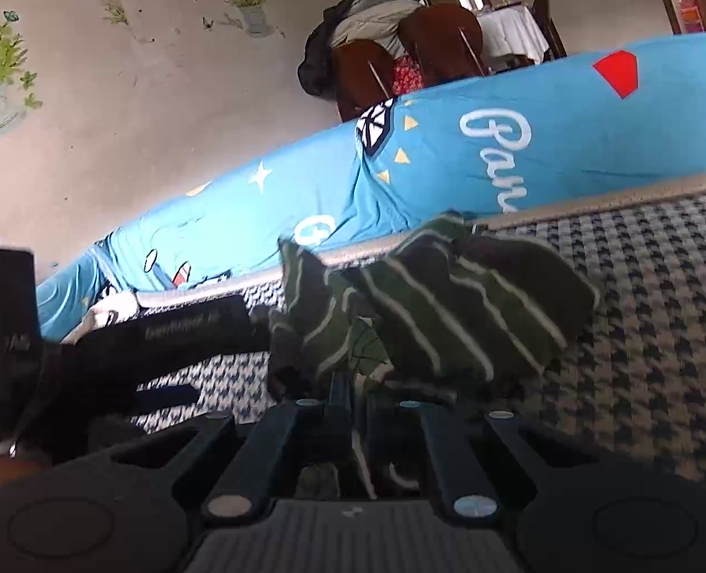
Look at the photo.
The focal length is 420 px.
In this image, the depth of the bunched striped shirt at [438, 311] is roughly 29 cm.
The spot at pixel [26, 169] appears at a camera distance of 93 cm.
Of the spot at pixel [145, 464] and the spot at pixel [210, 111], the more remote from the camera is the spot at pixel [210, 111].
